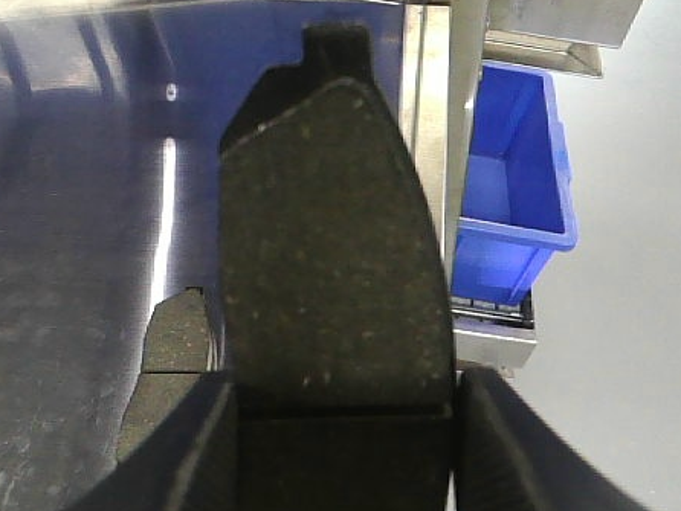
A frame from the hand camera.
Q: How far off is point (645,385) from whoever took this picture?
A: 135.8 cm.
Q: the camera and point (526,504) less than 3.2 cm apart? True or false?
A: False.
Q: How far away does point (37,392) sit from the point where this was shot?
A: 34.7 cm.
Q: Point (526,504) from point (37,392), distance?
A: 31.1 cm.
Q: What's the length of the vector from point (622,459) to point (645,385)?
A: 16.7 cm.
